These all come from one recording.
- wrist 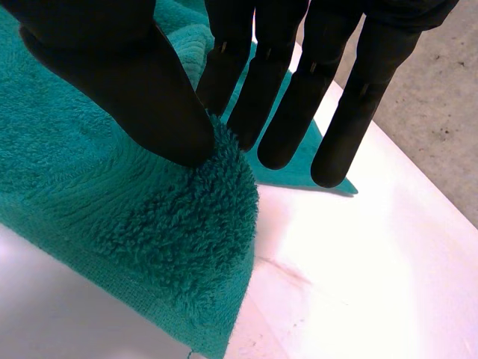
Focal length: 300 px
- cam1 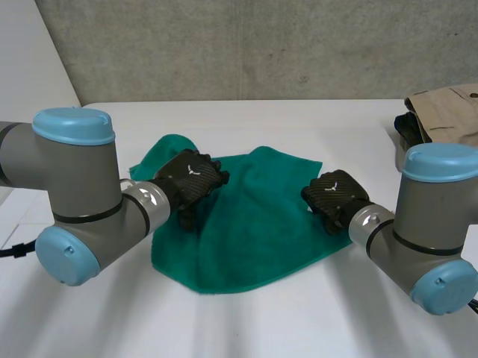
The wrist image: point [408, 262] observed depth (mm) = 289
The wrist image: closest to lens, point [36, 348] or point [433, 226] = point [36, 348]
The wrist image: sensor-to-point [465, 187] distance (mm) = 529
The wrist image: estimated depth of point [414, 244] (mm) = 318
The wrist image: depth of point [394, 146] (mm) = 572
